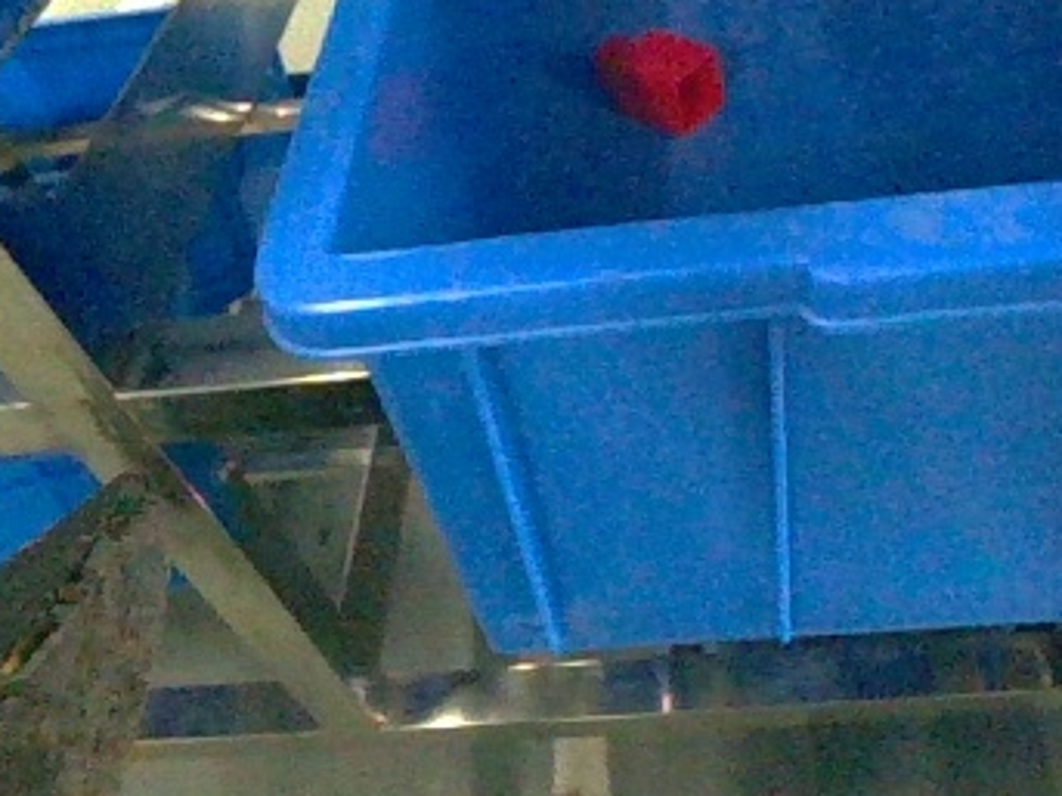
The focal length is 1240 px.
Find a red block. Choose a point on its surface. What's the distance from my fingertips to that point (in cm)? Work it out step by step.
Where the fingertips would meet: pixel (679, 519), depth ≈ 10.1 cm
Red block: pixel (661, 75), depth ≈ 55.6 cm
Forward = object depth - fingertip depth = 55.6 - 10.1 = 45.5 cm
Right of the fingertips ≈ 3.2 cm
Down from the fingertips ≈ -9.7 cm
Distance = √(forward² + right² + down²) = √(45.5² + 3.2² + (-9.7)²) = 46.6 cm
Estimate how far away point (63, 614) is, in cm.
8.0
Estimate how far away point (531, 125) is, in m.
0.557
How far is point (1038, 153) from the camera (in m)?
0.534
